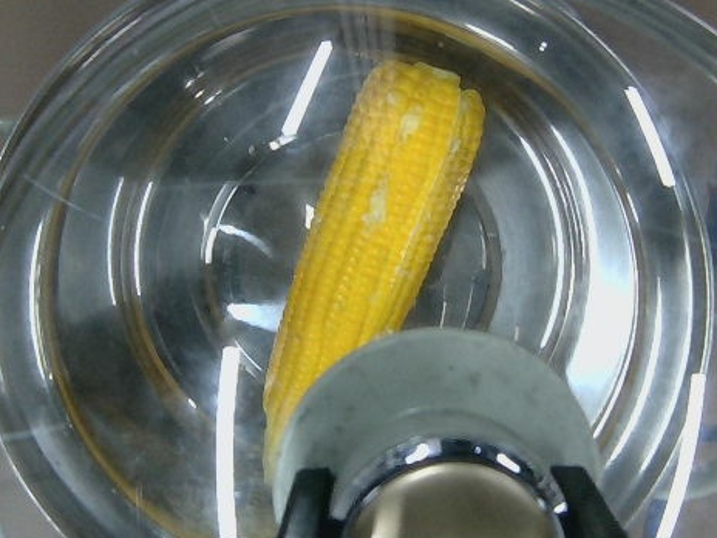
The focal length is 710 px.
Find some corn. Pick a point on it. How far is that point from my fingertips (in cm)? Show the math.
Where the fingertips would meet: pixel (440, 511), depth ≈ 16.0 cm
Corn: pixel (394, 184), depth ≈ 26.1 cm
Forward = object depth - fingertip depth = 26.1 - 16.0 = 10.1 cm
Right of the fingertips ≈ -1.0 cm
Down from the fingertips ≈ -8.1 cm
Total distance = √(forward² + right² + down²) = √(10.1² + (-1.0)² + (-8.1)²) = 13.0 cm
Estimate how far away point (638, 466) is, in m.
0.26
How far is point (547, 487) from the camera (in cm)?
13.2
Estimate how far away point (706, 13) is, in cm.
34.3
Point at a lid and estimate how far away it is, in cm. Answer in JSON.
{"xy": [649, 184], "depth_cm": 23.5}
